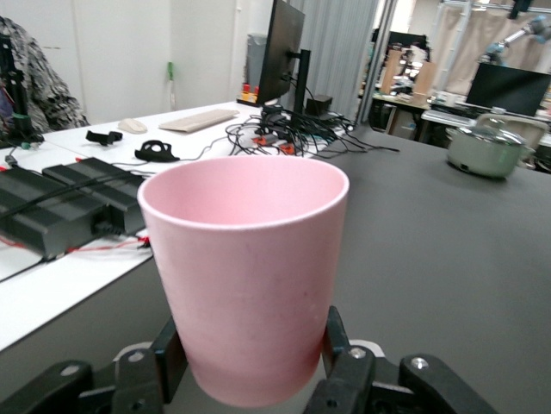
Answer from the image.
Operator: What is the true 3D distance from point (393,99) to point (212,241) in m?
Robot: about 3.089 metres
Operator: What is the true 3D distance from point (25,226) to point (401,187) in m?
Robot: about 0.918 metres
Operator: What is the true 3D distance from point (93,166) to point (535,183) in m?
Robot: about 1.485 metres
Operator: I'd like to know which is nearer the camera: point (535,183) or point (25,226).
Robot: point (25,226)
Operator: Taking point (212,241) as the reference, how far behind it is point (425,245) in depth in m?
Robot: about 0.632 metres
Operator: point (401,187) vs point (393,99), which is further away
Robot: point (393,99)
